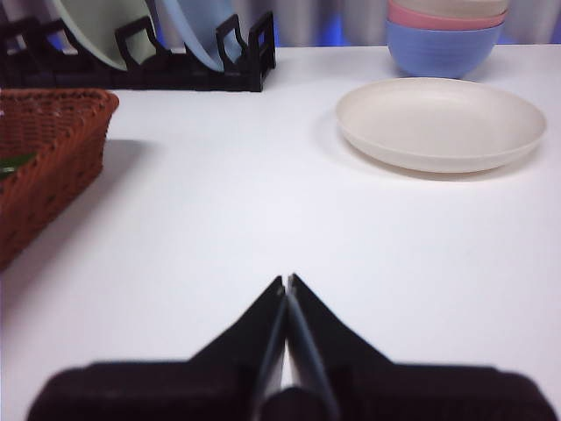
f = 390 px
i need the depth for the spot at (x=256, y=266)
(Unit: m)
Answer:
0.276 metres
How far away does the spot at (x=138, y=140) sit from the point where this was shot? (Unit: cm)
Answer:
44.6 centimetres
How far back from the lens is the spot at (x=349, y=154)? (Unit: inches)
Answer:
15.6 inches
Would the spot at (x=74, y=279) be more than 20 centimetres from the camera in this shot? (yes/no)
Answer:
yes
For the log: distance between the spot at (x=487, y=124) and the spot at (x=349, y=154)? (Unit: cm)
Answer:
15.6 centimetres
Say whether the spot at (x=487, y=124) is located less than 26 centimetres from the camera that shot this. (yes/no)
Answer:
no
